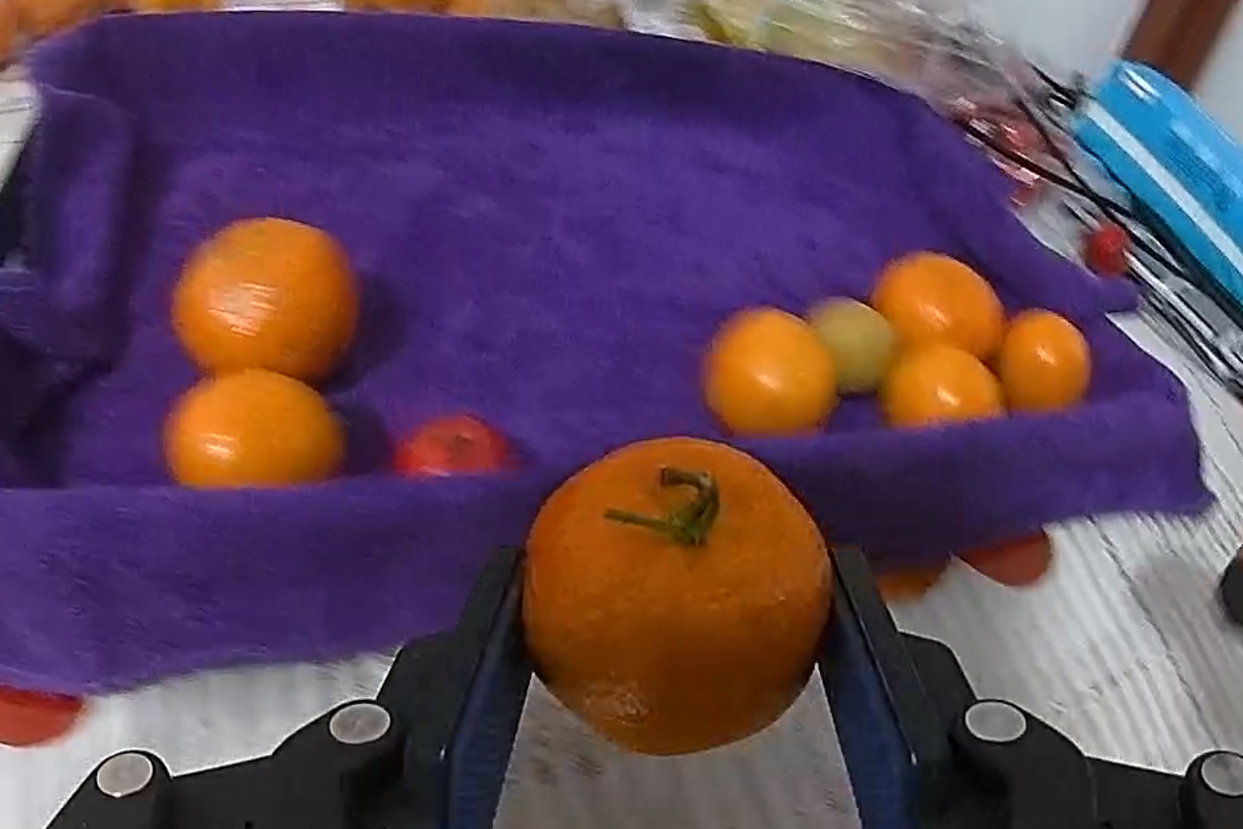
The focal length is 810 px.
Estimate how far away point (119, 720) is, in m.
0.114
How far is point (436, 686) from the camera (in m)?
0.081
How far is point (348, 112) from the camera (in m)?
0.257
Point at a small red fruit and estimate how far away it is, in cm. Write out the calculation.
Position in the image: (458, 444)
Edge pixels: (397, 449), (505, 441)
Span in pixels = √((505 − 397)² + (449 − 441)²) = 108 px
Actual span ≈ 2.2 cm
Depth = focal length × actual span ÷ span in pixels = 810 × 2.2 ÷ 108 = 16.5 cm
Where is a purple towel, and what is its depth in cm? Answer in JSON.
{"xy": [552, 206], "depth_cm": 25.6}
